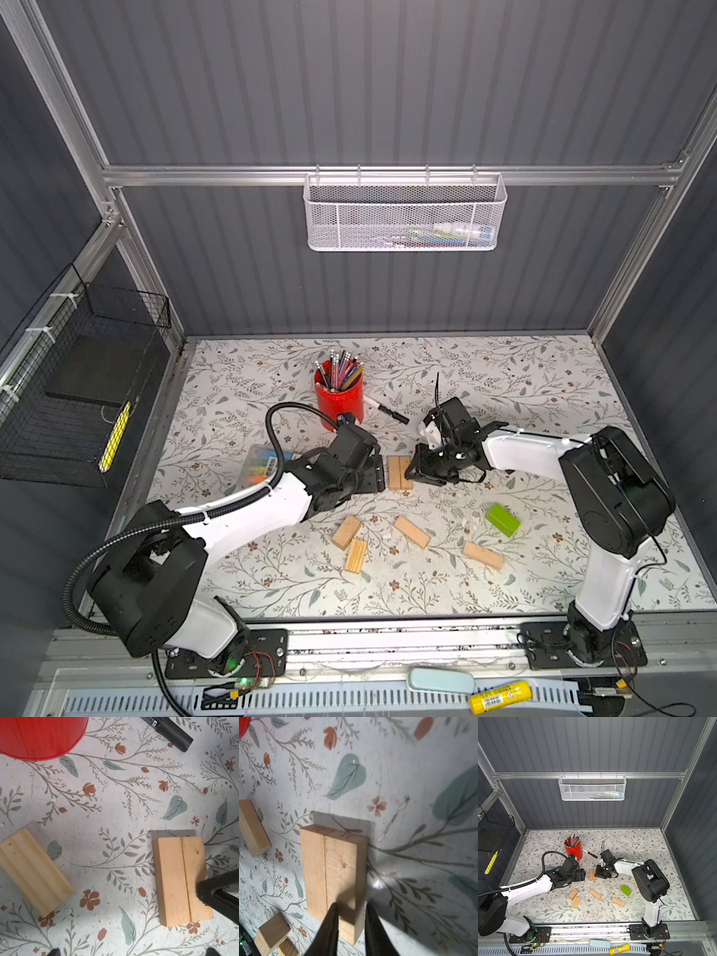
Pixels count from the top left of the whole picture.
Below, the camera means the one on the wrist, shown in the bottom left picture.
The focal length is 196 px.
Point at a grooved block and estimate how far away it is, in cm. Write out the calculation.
Position in the image: (31, 873)
Endpoints: (7, 838), (59, 905)
Size in the image = sqrt((59 - 7)^2 + (905 - 838)^2) = 85 px
Real size: about 6.0 cm
Depth = focal length * real size / size in the image = 196 * 6.0 / 85 = 13.8 cm
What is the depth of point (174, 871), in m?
0.180
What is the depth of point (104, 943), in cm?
16.7
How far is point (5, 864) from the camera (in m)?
0.141
